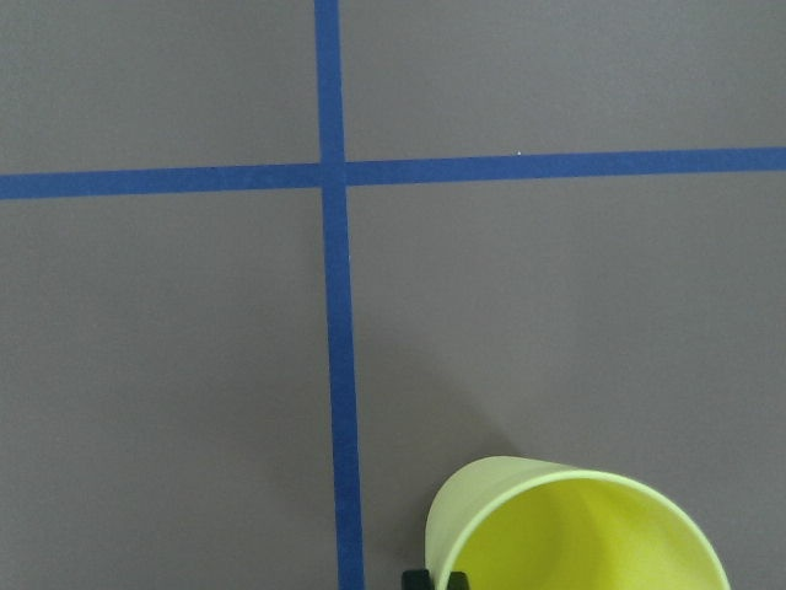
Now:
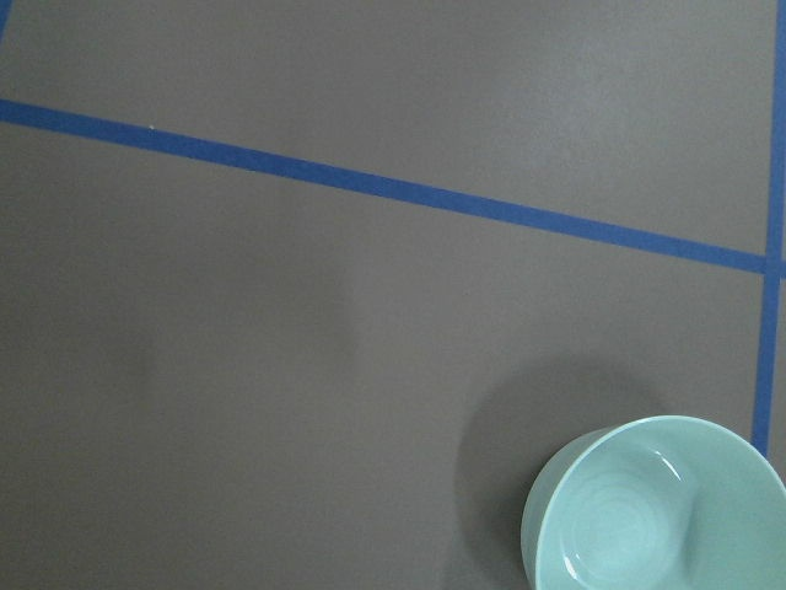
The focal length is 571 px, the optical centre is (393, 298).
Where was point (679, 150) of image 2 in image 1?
out of view
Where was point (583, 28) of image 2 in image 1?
out of view
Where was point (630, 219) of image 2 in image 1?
out of view
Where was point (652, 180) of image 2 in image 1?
out of view
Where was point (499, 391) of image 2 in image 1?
out of view
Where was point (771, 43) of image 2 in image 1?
out of view
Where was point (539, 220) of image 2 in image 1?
out of view
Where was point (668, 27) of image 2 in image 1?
out of view
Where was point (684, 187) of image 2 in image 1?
out of view
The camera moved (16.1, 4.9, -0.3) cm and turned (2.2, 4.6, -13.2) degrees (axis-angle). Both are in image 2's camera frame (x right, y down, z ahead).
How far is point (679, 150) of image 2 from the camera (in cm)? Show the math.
Same point in image 1: out of view, so can't triangulate
Depth: about 28.5 cm
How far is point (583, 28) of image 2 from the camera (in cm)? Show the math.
Same point in image 1: out of view, so can't triangulate
Depth: about 28.4 cm
